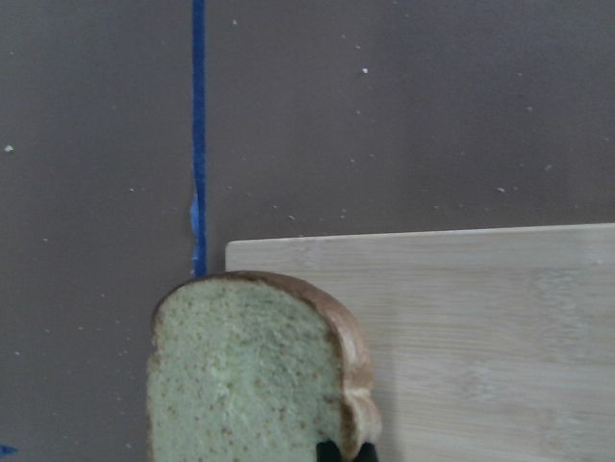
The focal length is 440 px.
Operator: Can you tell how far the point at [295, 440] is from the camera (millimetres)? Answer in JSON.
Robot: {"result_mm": 147}
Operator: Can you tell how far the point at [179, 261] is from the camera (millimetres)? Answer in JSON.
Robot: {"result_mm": 287}
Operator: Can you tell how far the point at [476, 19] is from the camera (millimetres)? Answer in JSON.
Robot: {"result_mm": 218}
